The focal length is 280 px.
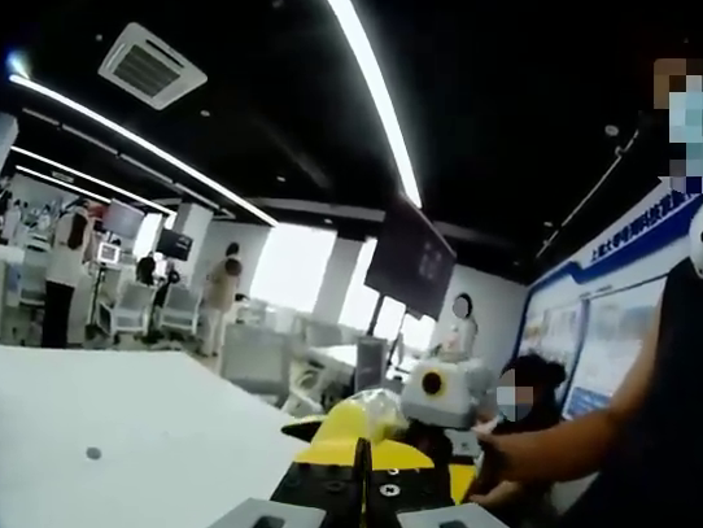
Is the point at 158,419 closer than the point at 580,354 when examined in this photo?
Yes

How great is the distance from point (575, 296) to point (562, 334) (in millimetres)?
394

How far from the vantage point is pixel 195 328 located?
9.312ft

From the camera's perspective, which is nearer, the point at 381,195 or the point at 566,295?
the point at 566,295

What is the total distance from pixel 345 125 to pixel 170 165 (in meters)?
3.57

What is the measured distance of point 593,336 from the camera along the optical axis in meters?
1.43

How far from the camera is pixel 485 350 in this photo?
12.034 feet

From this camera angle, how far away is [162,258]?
119.39 inches

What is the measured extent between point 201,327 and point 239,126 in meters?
2.58

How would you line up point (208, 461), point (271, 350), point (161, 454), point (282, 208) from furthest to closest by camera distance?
point (282, 208), point (271, 350), point (208, 461), point (161, 454)

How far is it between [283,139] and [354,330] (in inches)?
120.91

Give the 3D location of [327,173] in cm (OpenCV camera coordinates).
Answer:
(-33.5, -125.9, 365.2)

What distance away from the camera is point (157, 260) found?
296.8cm

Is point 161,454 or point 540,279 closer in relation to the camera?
point 161,454

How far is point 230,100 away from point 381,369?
2.91 m

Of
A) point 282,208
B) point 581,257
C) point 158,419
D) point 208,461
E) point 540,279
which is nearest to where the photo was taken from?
point 208,461

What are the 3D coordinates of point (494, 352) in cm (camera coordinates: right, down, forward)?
(217.7, 127.7, 360.8)

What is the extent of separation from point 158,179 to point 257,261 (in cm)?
290.6

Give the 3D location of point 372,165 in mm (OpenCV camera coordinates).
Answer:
(245, -1208, 3200)

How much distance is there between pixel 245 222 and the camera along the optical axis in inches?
237.71

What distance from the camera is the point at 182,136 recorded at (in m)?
3.06

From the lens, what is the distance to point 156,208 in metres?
5.64

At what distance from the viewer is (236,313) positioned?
393.5cm
